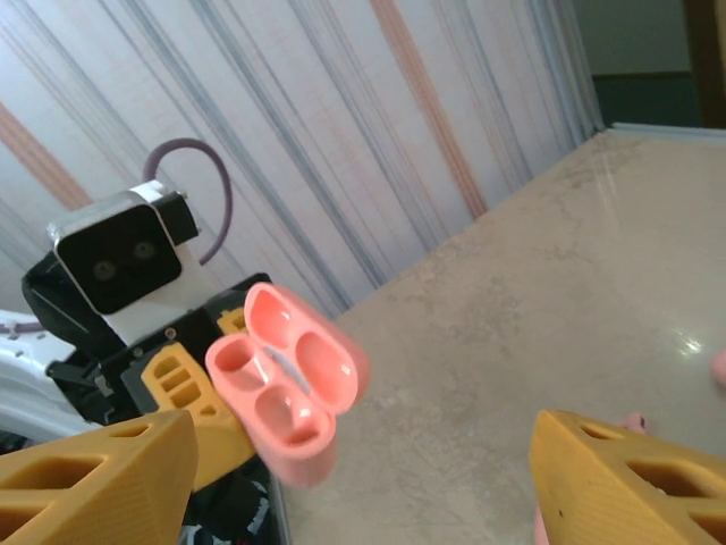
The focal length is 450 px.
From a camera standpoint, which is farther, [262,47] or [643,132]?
[643,132]

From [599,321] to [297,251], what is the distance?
0.46 metres

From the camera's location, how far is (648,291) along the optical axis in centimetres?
46.3

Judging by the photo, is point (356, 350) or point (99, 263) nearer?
point (356, 350)

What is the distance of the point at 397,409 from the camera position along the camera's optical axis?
51.4 centimetres

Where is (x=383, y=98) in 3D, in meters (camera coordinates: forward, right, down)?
(0.704, 0.037, -0.271)

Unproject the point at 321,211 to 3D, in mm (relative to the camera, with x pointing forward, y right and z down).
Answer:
(738, -64, -95)

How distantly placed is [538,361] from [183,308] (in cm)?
37.3

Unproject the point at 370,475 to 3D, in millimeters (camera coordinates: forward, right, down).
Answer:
(464, 10, 214)

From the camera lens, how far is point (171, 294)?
218 mm

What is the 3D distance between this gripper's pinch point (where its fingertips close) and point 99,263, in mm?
147

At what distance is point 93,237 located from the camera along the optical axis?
18.0cm

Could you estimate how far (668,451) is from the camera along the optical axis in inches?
2.86

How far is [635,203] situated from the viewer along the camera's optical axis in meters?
0.58

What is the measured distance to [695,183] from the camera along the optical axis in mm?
550

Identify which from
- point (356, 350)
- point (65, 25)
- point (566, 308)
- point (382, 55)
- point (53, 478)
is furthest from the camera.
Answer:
point (382, 55)

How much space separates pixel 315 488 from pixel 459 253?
396 millimetres

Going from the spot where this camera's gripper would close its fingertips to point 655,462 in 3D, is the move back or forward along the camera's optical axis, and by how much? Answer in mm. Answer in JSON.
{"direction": "back", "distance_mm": 23}

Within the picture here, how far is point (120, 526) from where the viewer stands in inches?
2.67

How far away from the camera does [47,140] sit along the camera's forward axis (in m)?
0.59

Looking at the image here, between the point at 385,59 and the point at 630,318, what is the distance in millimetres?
498

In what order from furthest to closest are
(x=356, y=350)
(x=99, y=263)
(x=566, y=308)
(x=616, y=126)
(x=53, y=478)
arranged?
(x=616, y=126)
(x=566, y=308)
(x=99, y=263)
(x=356, y=350)
(x=53, y=478)

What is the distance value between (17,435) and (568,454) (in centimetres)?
49.9

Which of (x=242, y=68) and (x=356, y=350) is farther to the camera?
(x=242, y=68)

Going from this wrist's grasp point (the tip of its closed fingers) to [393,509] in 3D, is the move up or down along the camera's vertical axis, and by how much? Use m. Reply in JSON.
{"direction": "down", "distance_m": 0.193}

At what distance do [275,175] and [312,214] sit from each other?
0.09 m

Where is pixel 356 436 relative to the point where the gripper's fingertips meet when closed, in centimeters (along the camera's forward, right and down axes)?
(42.1, -0.5, 15.9)
